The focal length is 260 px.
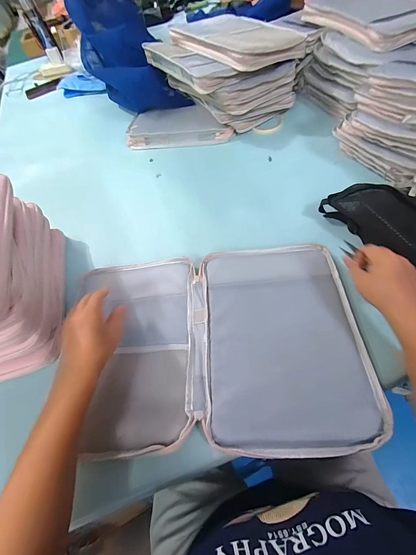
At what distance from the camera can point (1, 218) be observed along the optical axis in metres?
0.378

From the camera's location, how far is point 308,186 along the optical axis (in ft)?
1.802

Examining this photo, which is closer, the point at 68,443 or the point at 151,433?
the point at 68,443

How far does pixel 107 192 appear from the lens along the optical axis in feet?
2.117

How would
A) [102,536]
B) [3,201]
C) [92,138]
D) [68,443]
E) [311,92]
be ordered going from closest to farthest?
[68,443]
[3,201]
[102,536]
[311,92]
[92,138]

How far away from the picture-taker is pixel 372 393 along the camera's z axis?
33.3 cm

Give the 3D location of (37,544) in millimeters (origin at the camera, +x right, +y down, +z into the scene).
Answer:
(-160, 249, 240)

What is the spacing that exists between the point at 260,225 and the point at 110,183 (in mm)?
406

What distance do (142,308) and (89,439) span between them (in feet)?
0.649

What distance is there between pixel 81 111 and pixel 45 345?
2.766 ft

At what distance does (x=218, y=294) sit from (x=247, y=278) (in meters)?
0.059

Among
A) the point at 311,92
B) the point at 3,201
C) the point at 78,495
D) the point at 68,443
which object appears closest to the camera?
the point at 68,443

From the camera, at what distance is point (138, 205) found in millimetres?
616

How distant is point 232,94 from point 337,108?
28.3 centimetres

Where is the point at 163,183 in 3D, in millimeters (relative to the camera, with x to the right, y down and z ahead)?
(-112, -233, 638)

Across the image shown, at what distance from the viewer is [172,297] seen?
45.3cm

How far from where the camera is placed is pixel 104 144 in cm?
78.1

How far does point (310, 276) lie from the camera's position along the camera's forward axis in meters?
0.435

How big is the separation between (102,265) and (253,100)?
541 millimetres

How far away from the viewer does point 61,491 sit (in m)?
0.268

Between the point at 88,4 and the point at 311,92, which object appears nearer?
the point at 311,92

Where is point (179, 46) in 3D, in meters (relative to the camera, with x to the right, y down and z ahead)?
(-0.075, -0.604, 0.674)

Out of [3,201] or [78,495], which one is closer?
[78,495]
